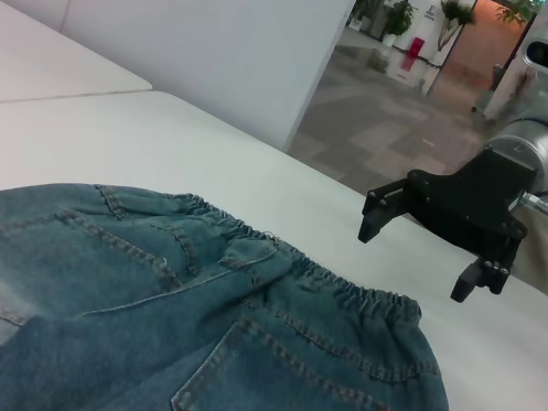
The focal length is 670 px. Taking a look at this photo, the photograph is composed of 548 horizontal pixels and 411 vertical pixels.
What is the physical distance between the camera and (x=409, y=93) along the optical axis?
14.966 ft

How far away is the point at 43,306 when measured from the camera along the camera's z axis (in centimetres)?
36.8

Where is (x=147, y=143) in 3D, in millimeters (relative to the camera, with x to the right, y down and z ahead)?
(-134, -65, 710)

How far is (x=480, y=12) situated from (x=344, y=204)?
156.88 inches

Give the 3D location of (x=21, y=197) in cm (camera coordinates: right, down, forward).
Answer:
(-16.4, -0.5, 44.3)

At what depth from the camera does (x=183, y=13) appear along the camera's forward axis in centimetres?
93.9

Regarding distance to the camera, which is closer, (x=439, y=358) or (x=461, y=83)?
(x=439, y=358)

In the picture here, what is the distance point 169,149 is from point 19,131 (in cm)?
16.6

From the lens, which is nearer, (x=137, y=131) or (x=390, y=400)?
(x=390, y=400)

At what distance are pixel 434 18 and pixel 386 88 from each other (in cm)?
55.4

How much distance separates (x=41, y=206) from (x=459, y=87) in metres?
4.334

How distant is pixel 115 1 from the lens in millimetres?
965

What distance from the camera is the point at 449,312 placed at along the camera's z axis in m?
0.634

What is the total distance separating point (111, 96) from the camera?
810 mm

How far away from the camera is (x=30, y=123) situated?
24.83 inches

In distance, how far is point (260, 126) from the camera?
942mm

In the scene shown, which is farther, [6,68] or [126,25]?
[126,25]
